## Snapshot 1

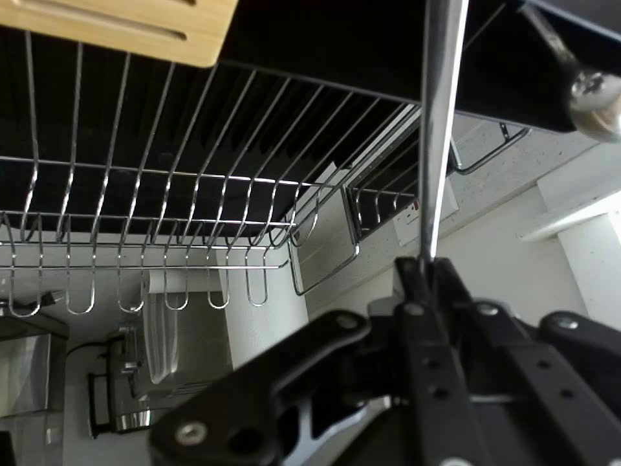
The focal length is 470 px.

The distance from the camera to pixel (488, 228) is 58 centimetres.
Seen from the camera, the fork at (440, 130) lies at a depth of 14 centimetres.
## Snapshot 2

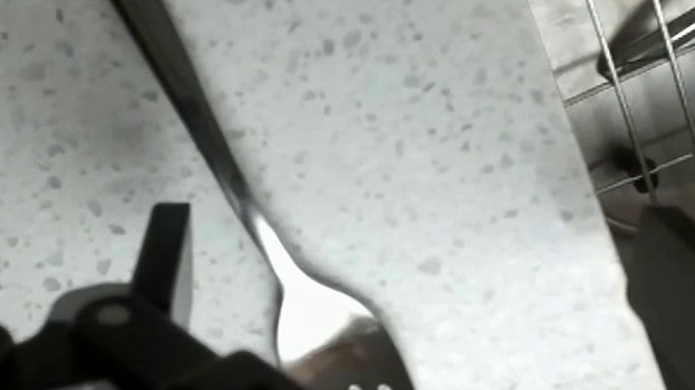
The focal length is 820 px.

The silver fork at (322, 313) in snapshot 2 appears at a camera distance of 18 centimetres.
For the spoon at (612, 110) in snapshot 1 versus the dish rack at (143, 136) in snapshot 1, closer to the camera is the spoon.
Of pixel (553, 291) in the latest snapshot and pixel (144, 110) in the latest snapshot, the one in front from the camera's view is pixel (144, 110) in the latest snapshot.
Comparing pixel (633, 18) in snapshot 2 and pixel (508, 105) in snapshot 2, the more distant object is pixel (633, 18) in snapshot 2.
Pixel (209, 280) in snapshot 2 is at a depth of 17 centimetres.
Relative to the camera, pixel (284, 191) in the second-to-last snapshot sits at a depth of 48 centimetres.
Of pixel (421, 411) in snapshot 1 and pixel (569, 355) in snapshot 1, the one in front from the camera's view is pixel (421, 411) in snapshot 1.
